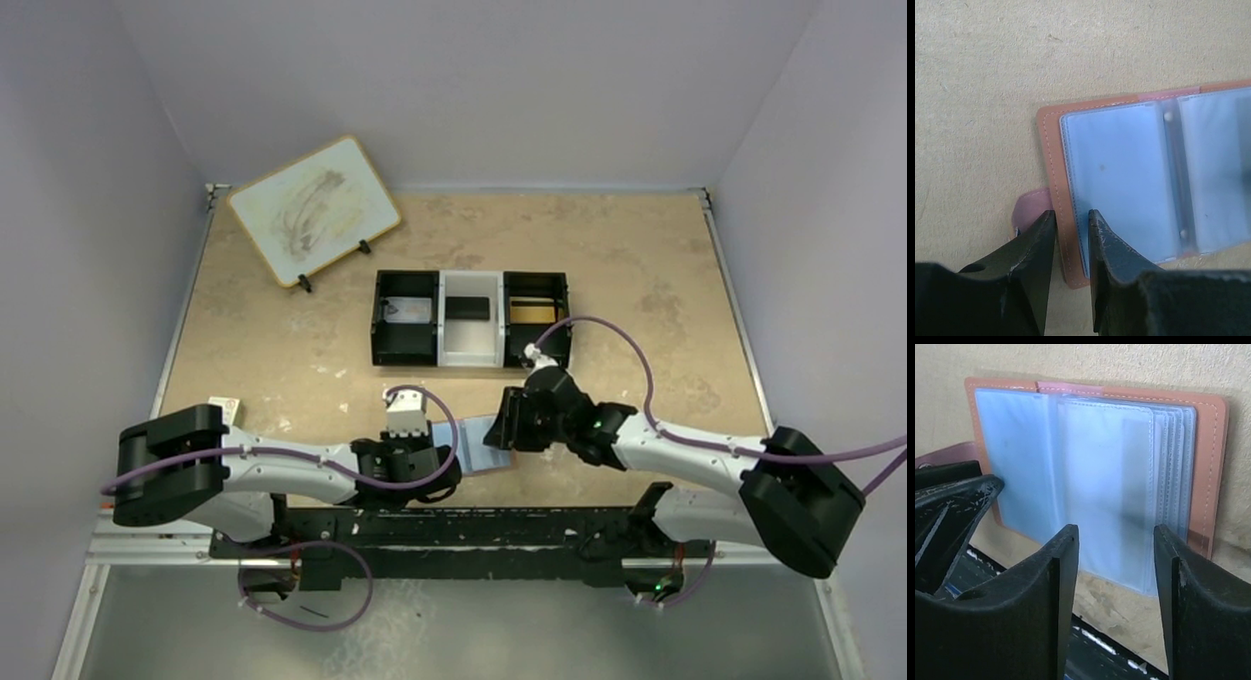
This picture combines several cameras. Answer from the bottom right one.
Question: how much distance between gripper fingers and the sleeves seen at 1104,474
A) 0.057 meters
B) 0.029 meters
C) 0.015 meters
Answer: B

